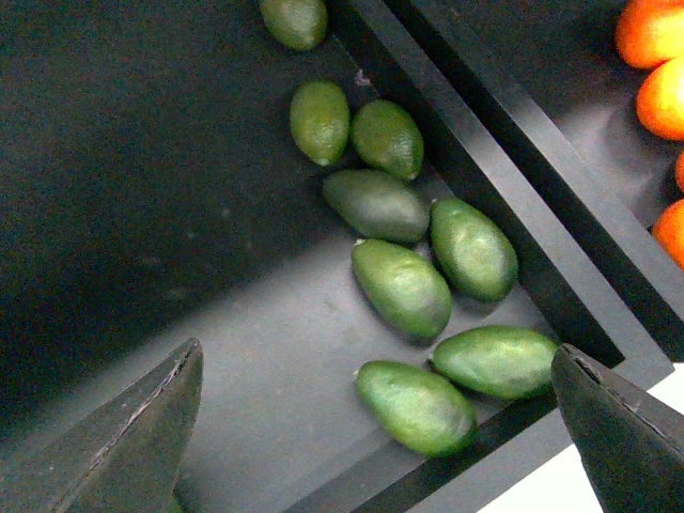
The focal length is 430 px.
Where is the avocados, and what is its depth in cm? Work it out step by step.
Location: (403, 286)
Edge pixels: (358, 242), (444, 328)
Size in pixels = √((444 − 358)² + (328 − 242)²) = 122 px
True size ≈ 9.7 cm
Distance from the camera = focal length × true size ÷ size in pixels = 430 × 9.7 ÷ 122 = 34.2 cm
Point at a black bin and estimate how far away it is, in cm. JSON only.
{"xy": [129, 160], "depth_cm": 41.6}
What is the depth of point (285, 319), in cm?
37.6
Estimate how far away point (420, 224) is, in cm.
34.9
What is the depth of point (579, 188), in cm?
32.2
